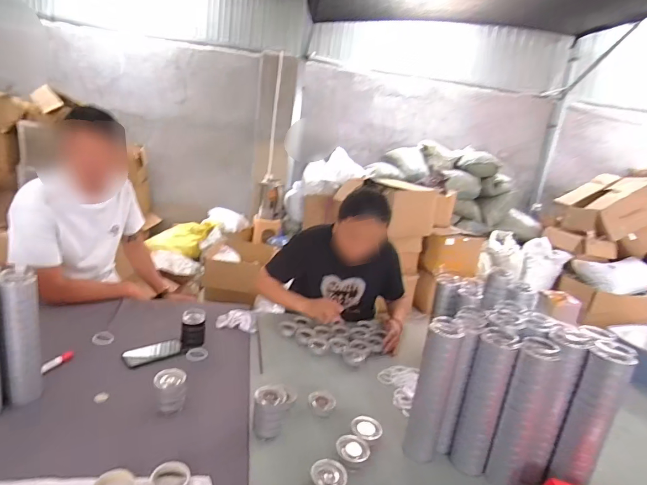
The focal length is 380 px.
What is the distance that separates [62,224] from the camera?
46.46 inches

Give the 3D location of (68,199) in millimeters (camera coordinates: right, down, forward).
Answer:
(-827, -140, 1179)

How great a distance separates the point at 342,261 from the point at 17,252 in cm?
102.7

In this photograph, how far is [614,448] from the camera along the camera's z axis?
103.2 cm

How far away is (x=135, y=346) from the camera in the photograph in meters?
1.023

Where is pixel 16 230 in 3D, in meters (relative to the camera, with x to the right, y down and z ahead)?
(-0.938, -0.037, 1.099)

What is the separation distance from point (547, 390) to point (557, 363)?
59mm

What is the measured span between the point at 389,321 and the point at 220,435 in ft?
2.147

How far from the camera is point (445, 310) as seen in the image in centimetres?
116.6

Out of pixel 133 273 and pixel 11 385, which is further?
pixel 133 273

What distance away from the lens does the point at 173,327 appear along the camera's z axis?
114.2cm

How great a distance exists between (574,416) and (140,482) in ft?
2.589

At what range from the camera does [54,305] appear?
3.797 ft

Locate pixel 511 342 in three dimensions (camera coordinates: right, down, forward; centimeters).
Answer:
(35.1, 18.9, 75.8)

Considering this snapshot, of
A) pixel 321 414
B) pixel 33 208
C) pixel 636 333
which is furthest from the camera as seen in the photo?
pixel 636 333

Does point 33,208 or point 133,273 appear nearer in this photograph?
point 33,208

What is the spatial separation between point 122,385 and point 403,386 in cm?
69.9

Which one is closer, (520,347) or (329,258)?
(520,347)

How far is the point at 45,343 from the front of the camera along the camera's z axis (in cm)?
95.0

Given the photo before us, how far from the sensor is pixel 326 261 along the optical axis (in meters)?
1.362

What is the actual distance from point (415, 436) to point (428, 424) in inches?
1.54

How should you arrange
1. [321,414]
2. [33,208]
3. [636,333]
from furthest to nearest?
[636,333]
[33,208]
[321,414]

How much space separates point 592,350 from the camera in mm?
722
